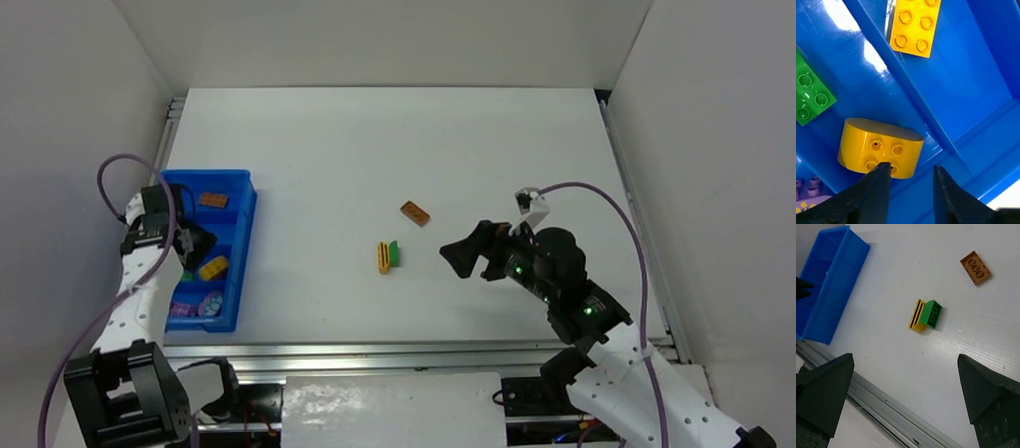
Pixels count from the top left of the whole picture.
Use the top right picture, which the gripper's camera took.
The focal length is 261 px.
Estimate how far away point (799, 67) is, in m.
0.173
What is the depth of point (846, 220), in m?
0.070
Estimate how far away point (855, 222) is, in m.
0.078
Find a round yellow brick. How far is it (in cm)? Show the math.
Pixel: (881, 148)
Opposite edges: (840, 140), (917, 158)
Span in the image = √((917 − 840)² + (158 − 140)²) = 79 px
Actual span ≈ 5.9 cm
Depth = focal length × actual span ÷ span in the image = 261 × 5.9 ÷ 79 = 19.5 cm
